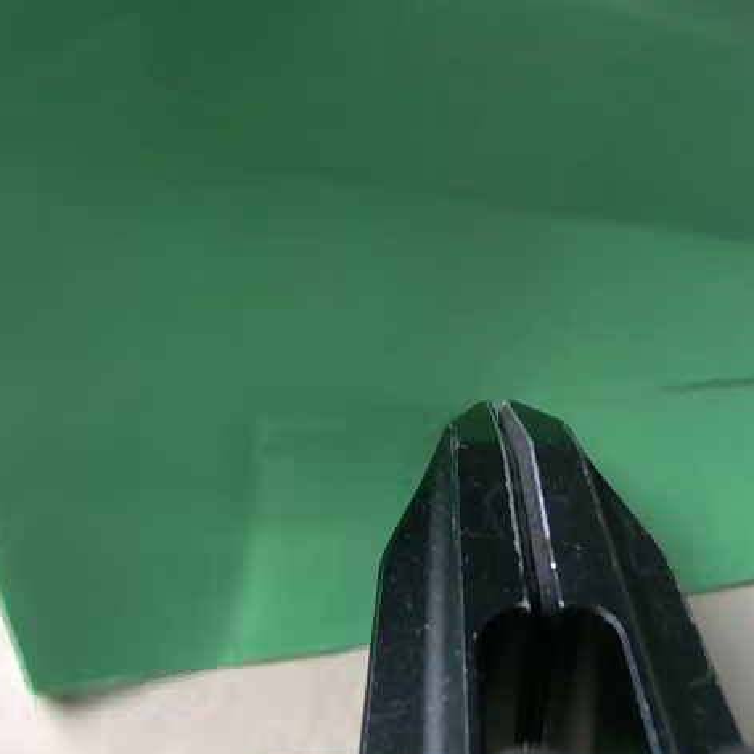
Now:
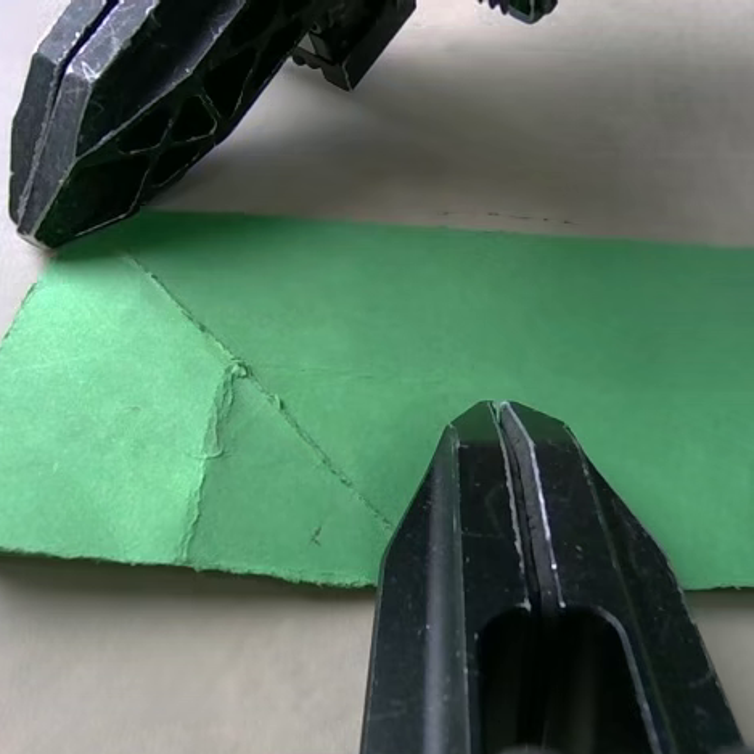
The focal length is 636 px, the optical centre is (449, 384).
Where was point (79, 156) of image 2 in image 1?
moved
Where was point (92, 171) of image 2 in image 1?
moved
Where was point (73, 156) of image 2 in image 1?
moved
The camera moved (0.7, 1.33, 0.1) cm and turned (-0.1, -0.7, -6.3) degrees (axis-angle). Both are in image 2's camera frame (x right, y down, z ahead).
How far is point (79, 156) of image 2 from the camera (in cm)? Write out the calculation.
Same point in image 1: it moved, so can't triangulate
Estimated depth: about 10.4 cm
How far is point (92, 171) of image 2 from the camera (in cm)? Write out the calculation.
Same point in image 1: it moved, so can't triangulate
Estimated depth: about 10.7 cm
